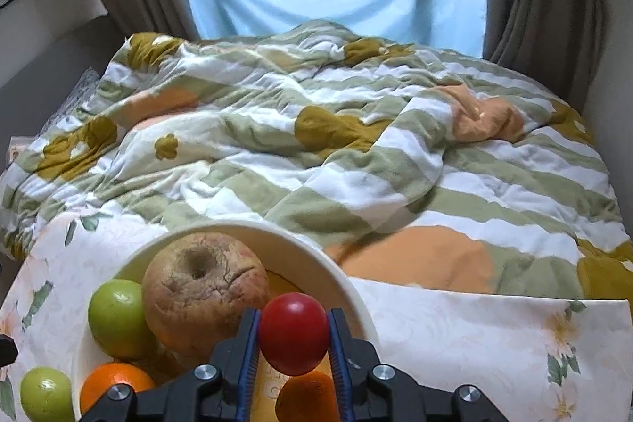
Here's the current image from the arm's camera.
If the red tomato at (294, 331) drifted to the right in the image, would it gain clearance from the larger orange at (111, 374)?
Options: no | yes
yes

To line the larger orange at (111, 374) up horizontally with the red tomato at (294, 331) in the image, which way should it not slide, right or left?
Options: left | right
left

